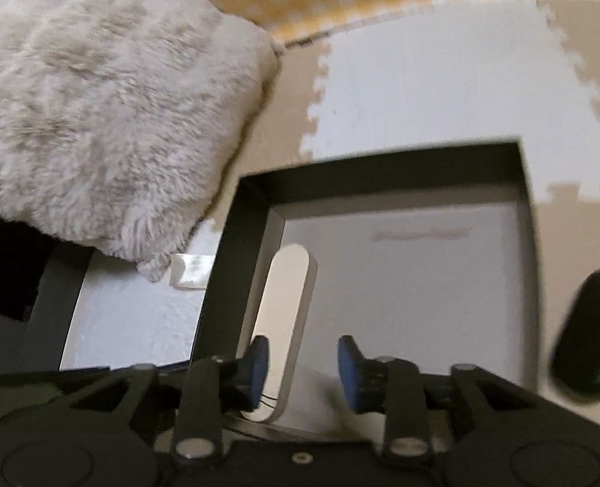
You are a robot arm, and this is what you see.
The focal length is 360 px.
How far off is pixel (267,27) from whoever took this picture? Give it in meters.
Roughly 0.454 meters.
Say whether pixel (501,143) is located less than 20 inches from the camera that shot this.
Yep.
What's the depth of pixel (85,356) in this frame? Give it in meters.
Roughly 0.377 meters.
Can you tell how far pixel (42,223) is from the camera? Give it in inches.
Roughly 11.3 inches.
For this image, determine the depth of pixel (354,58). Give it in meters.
Roughly 0.386 meters.
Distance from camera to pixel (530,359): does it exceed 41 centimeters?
Nope.
